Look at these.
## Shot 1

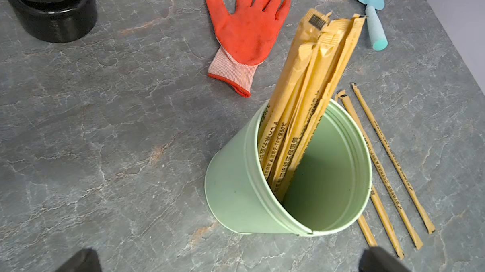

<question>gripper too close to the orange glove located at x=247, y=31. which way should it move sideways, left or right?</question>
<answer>Left</answer>
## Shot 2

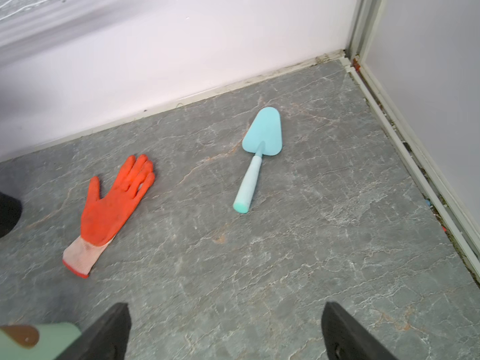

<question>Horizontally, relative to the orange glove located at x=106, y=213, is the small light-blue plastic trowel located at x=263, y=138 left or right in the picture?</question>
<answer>Right</answer>
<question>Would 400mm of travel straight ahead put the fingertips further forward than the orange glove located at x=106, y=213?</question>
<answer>Yes</answer>
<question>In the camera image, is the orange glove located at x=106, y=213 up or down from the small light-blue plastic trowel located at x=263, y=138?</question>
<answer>Down</answer>
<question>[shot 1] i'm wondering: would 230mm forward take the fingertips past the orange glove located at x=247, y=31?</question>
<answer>No</answer>
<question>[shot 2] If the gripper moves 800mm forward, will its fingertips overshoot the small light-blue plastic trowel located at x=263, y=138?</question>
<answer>Yes</answer>
